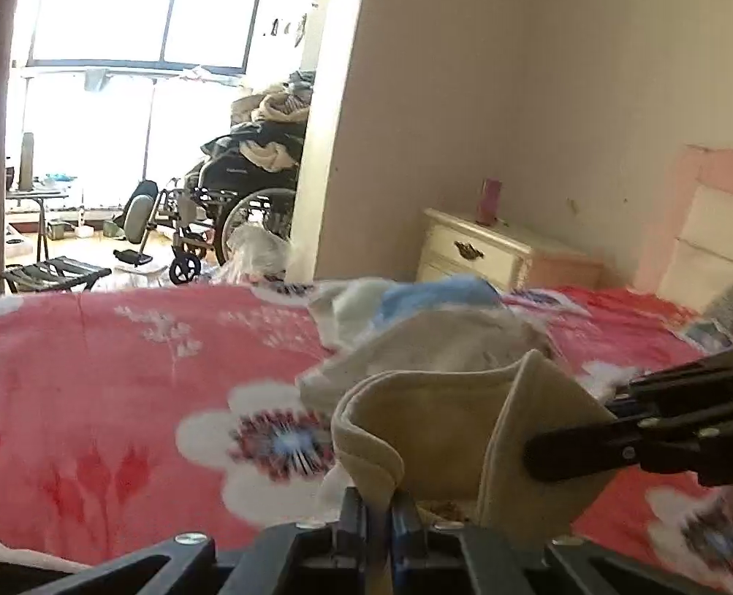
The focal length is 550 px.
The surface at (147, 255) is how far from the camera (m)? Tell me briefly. Around 2.37 m.
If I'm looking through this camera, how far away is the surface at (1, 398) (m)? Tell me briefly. 0.52 m or so.
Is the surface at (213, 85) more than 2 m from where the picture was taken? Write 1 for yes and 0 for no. 1
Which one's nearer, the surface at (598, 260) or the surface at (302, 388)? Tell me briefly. Closer: the surface at (302, 388)
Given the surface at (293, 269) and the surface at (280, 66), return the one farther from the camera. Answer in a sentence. The more distant is the surface at (280, 66).
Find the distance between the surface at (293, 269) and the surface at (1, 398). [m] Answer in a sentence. I get 1.71 m.
